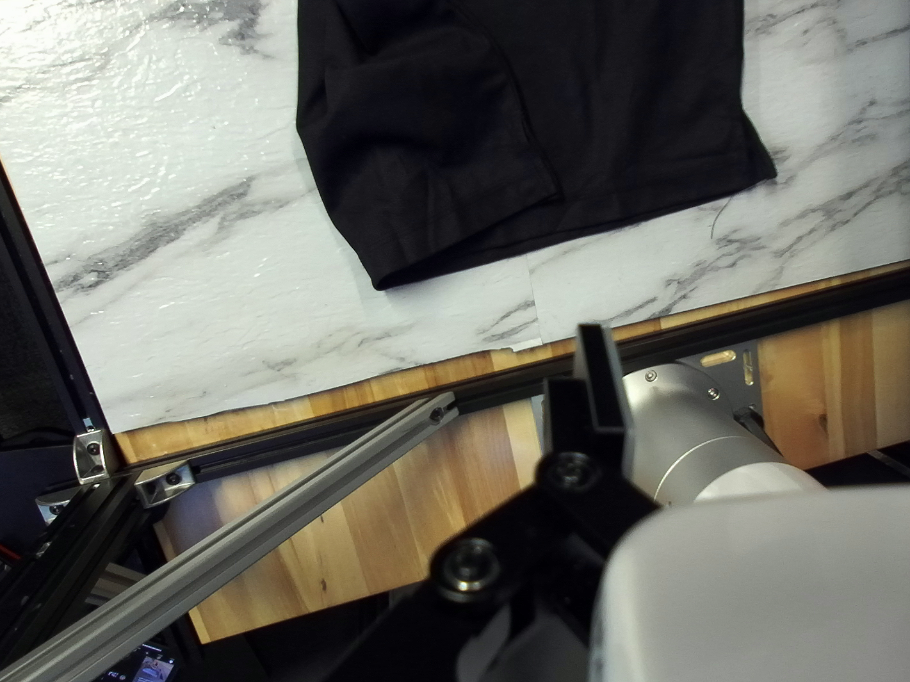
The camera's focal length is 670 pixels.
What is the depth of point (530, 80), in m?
0.449
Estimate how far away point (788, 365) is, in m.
0.554
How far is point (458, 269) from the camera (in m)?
0.474
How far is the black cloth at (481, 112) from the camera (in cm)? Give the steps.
Physical span ≈ 30.2 cm
Edge pixels: (304, 146), (741, 64)
Span in pixels = √((741 − 304)² + (146 − 64)²) = 445 px
Distance from the camera = focal length × physical span / span in pixels = 670 × 30.2 / 445 = 45.5 cm
